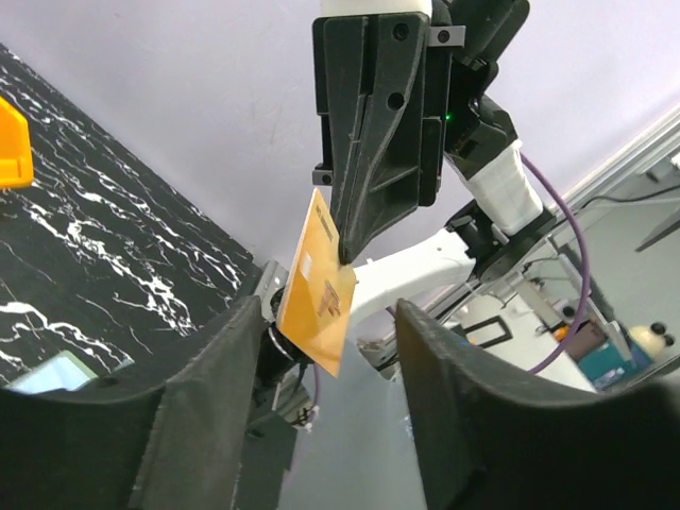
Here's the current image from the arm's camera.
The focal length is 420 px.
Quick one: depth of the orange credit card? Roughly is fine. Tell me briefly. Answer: Approximately 6 in.
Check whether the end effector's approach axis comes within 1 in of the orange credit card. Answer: Yes.
